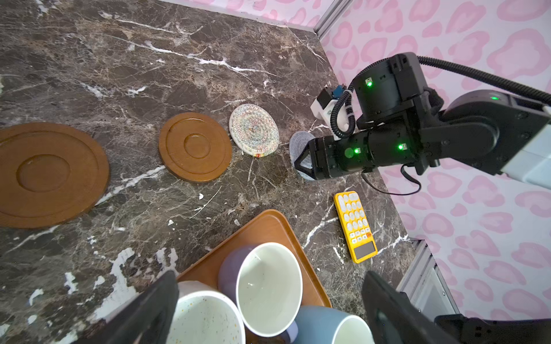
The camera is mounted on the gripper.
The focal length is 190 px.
Operator: Q: lateral offset of the lavender mug from the end effector's fingertips. In mm, please. A rough figure will do. Write numbers in words.
Robot: Left by eleven millimetres.
Operator: Give the horizontal offset in the image from the fingertips to the wooden coaster located at (54, 166). In mm, please. A rough figure will do. Write numbers in words.
Robot: Left by two hundred thirty-five millimetres.
Operator: how far is the lavender mug in front of gripper along the direction its pointing
In mm, please. A rough figure will do. Write numbers in words.
Robot: One hundred thirty-seven millimetres.
